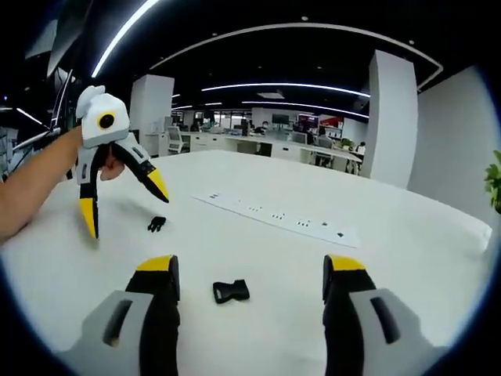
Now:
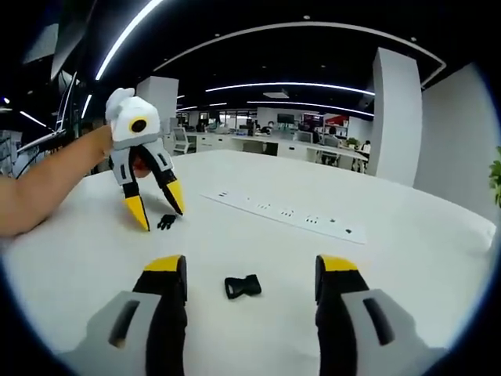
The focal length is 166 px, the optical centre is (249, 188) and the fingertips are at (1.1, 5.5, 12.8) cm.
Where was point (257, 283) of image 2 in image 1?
[246, 288]
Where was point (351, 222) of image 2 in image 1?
[344, 225]
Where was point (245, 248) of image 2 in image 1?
[234, 252]
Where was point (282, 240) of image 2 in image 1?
[272, 244]
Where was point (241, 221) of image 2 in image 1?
[231, 223]
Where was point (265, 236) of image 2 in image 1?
[255, 239]
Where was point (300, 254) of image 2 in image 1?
[291, 257]
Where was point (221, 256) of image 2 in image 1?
[210, 260]
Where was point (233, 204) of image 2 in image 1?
[224, 206]
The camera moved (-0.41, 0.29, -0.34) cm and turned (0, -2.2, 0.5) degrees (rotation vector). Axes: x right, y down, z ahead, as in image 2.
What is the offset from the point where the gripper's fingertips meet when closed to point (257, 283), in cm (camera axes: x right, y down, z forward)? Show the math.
Same point in image 1: (246, 288)
Lens distortion: too large to triangulate
Depth by eye ≈ 12.5 cm
Right of the camera ≈ 0.7 cm
Down from the camera ≈ 8.1 cm
From the fingertips = (right, down, depth) − fingertips = (0.7, 8.1, 12.5) − (1.1, 5.5, 12.8) = (-0.4, 2.6, -0.3) cm
Between the fingers? no
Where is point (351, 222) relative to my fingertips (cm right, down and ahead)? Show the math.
Same point in image 1: (344, 225)
Lens distortion: too large to triangulate
Depth by eye ≈ 23.3 cm
Right of the camera ≈ 16.8 cm
Down from the camera ≈ 5.8 cm
From the fingertips = (right, down, depth) − fingertips = (16.8, 5.8, 23.3) − (1.1, 5.5, 12.8) = (15.7, 0.3, 10.5) cm
Between the fingers? no
